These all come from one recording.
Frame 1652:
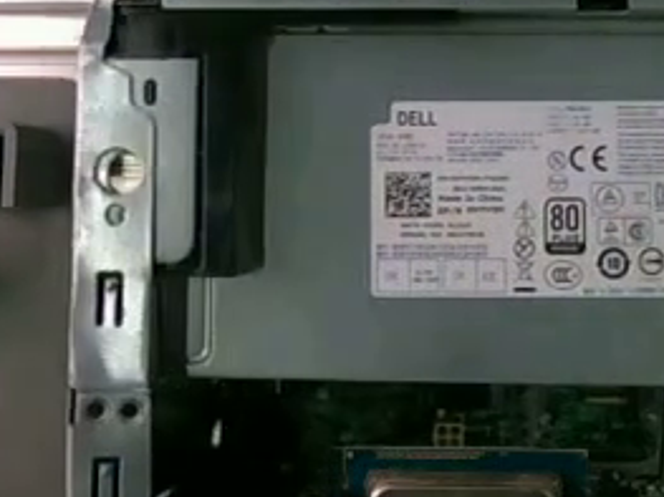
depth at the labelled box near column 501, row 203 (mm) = 216
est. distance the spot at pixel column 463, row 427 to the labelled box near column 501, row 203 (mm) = 157
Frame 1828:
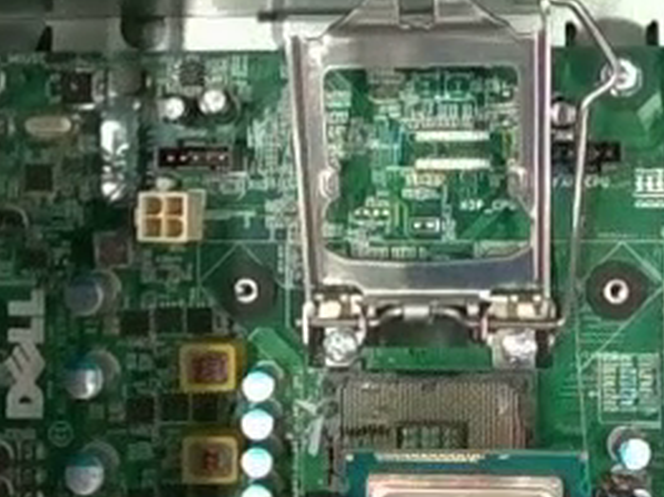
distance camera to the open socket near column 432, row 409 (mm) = 203
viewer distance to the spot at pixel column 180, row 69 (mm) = 208
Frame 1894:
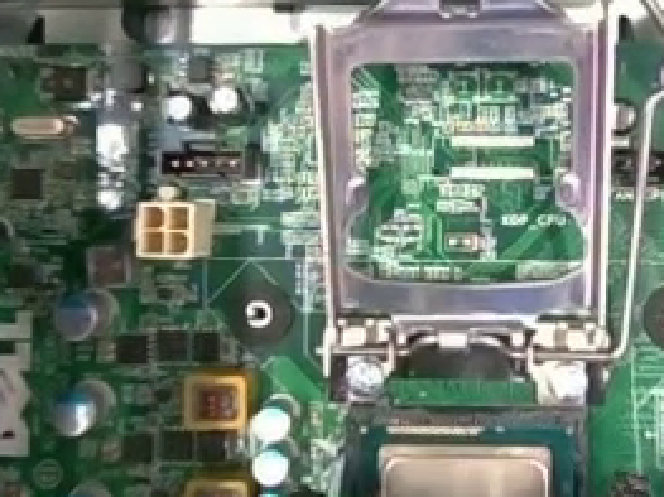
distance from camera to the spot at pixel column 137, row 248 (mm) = 174
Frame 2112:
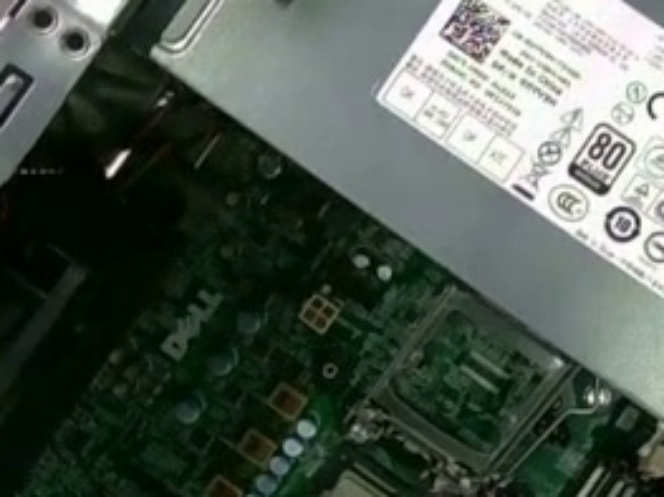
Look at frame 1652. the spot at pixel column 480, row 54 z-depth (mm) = 215
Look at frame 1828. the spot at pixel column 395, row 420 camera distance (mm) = 204
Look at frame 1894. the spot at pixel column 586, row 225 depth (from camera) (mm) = 166
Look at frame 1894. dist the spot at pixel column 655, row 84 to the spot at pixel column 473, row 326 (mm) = 54
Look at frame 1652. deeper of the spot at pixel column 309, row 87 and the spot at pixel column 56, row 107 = spot at pixel column 56, row 107
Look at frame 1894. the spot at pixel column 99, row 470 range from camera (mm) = 190
